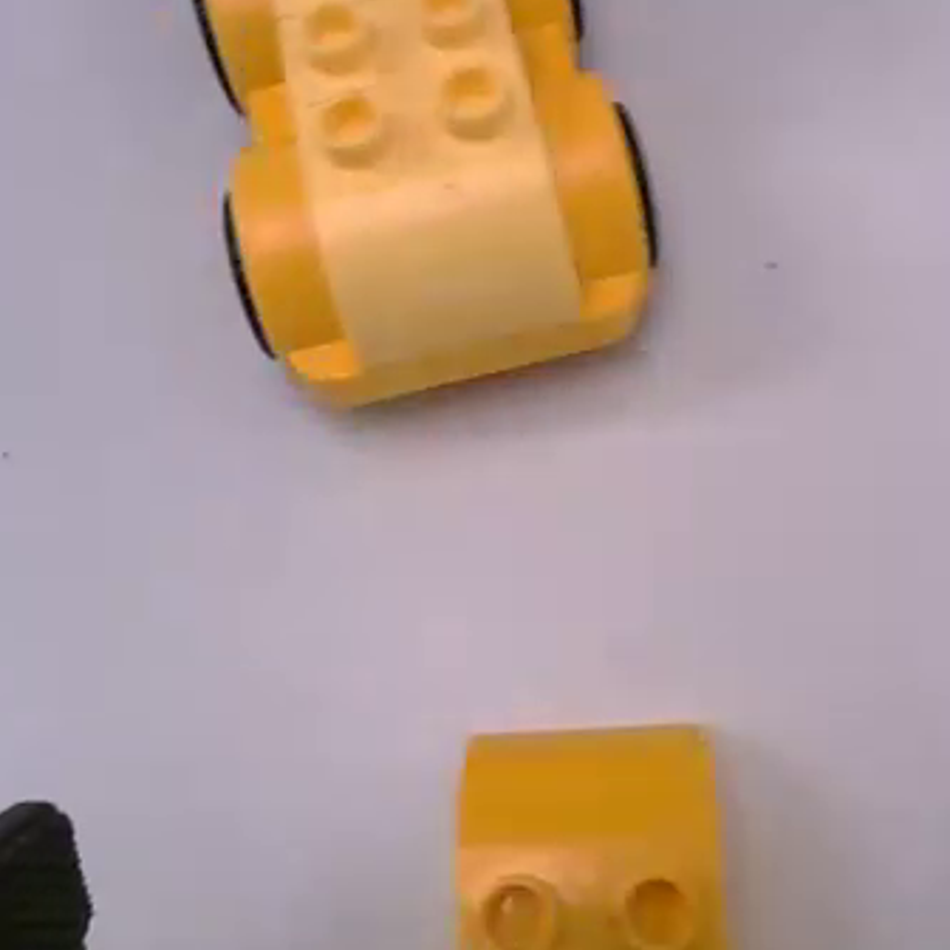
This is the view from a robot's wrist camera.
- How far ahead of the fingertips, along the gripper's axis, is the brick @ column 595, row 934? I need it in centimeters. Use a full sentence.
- Measured along the approach axis, the fingertips are short of the brick @ column 595, row 934 by 1.6 cm.
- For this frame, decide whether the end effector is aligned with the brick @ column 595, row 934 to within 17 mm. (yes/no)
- no
